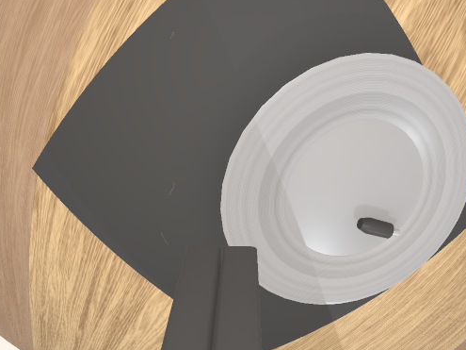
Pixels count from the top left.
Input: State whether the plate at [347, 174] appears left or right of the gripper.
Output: Right
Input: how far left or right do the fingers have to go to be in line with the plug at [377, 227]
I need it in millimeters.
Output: Right by 103 millimeters
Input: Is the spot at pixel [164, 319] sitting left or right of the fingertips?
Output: Left
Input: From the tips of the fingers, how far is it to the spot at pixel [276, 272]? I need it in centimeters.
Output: About 10.1 centimeters
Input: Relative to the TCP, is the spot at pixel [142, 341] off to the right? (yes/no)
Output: No
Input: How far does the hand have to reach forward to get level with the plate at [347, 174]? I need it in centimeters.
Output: About 7.7 centimeters
